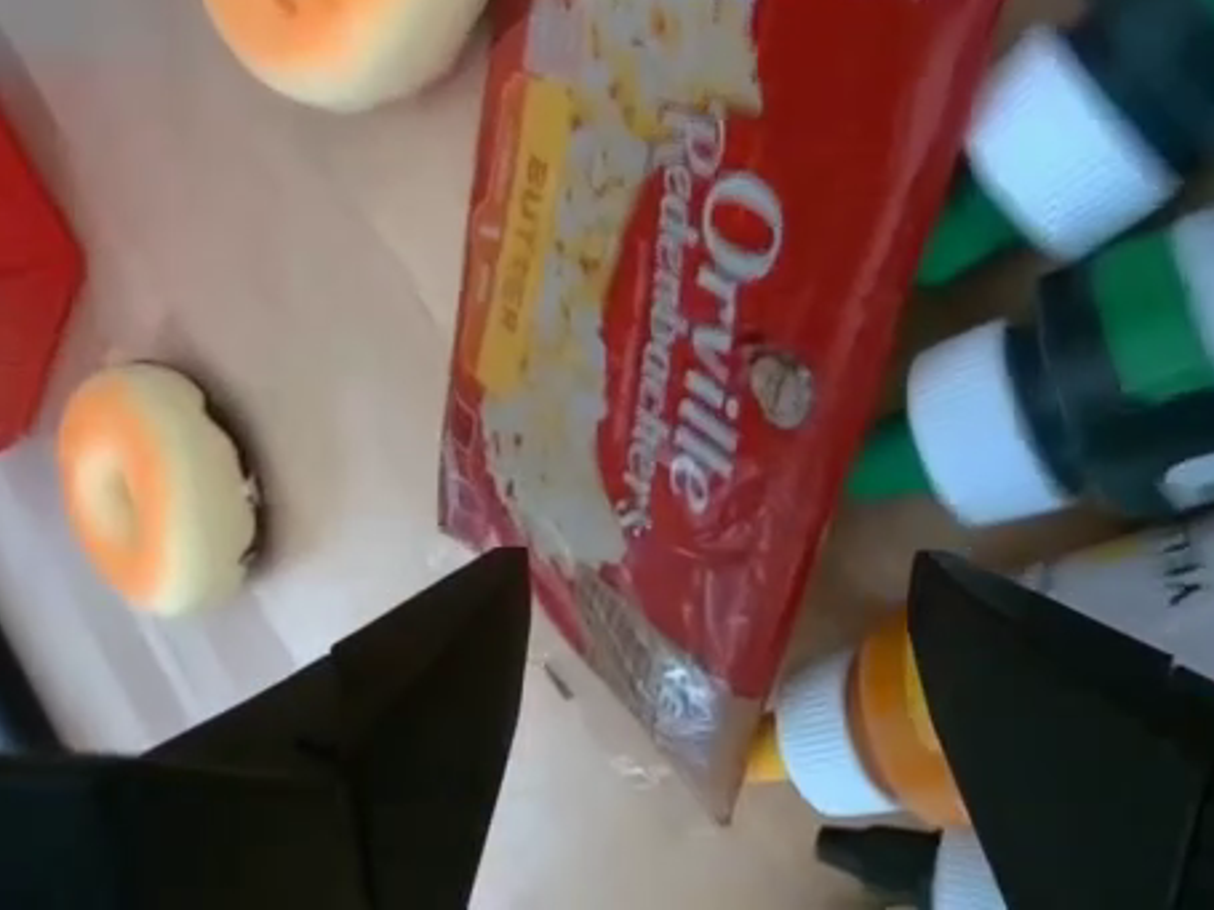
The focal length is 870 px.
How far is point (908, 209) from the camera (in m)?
0.11
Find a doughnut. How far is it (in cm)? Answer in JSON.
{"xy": [158, 487], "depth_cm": 25.4}
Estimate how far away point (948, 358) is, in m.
0.12
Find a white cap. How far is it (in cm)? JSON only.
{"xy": [993, 484], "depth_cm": 11.8}
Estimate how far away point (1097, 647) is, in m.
0.08
